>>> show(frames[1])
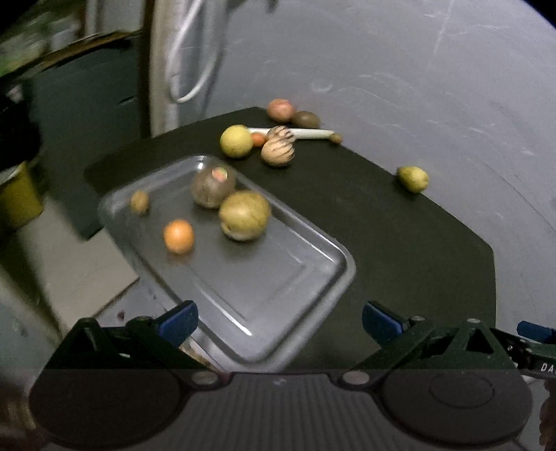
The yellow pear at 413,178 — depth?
47.5 centimeters

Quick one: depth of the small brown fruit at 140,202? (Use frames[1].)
29.3 centimeters

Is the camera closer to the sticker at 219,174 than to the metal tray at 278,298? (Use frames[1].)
No

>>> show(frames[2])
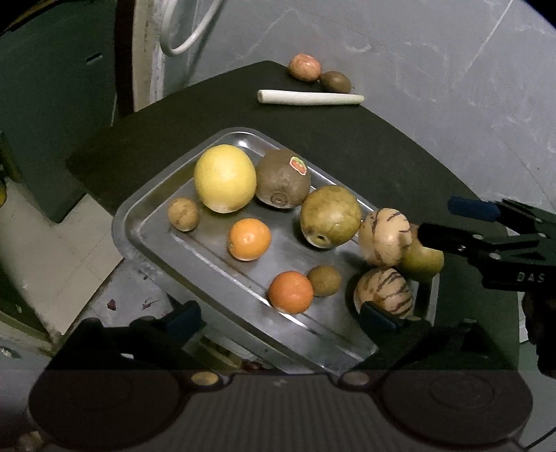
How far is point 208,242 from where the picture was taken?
23.0 centimeters

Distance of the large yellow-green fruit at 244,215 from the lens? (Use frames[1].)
28.3 centimeters

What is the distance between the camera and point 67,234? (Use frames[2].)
84.7 centimeters

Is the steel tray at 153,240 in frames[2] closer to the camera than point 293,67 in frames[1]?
Yes

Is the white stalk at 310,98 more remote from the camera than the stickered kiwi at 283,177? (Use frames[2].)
Yes

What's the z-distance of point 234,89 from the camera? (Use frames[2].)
37.0 centimeters

